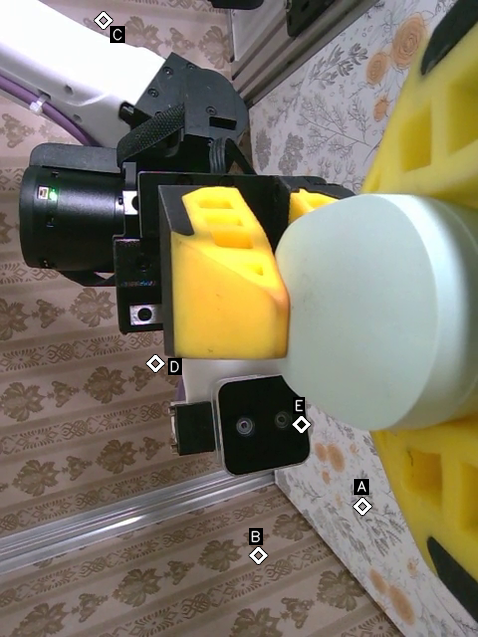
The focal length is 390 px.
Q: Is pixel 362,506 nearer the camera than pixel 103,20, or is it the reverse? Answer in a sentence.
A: Pixel 362,506 is closest.
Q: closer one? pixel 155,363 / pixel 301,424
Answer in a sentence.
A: That would be pixel 301,424.
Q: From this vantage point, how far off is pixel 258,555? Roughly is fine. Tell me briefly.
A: Maybe 63 centimetres.
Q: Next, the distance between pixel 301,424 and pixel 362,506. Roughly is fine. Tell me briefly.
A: ~41 centimetres
